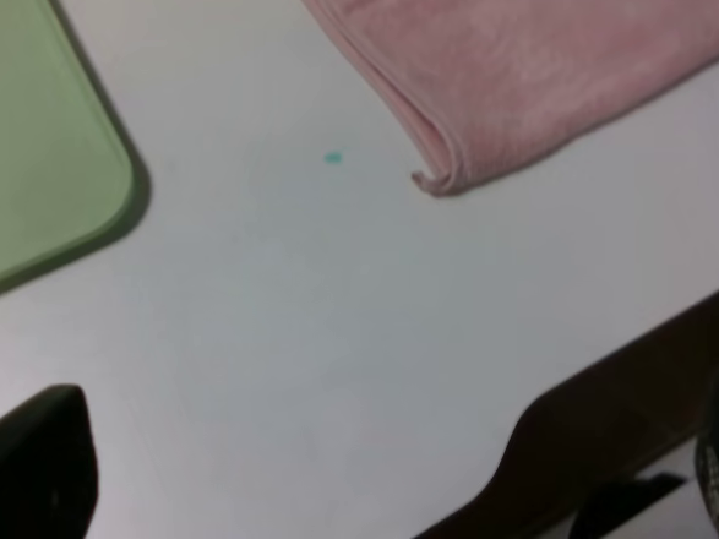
(1) Find the left/right offset of the towel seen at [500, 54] relative to the tips of the gripper. Tell me briefly.
Solution: Best guess: 74 mm right.
(2) Is the gripper going to be short of the green tray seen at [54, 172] even after moving 100 mm in the direction it points? Yes or no?
Solution: yes
(3) how about the towel, up or down from the tool axis in the gripper cam? Tell me briefly.
Solution: Needs to go up.
(4) Is the towel still farther away than 140 mm along the line the tool tip is pointing? Yes or no?
Solution: yes
(5) The green tray sits on which side of the fingers, left or right? Answer in a sentence.
Solution: I'm going with left.
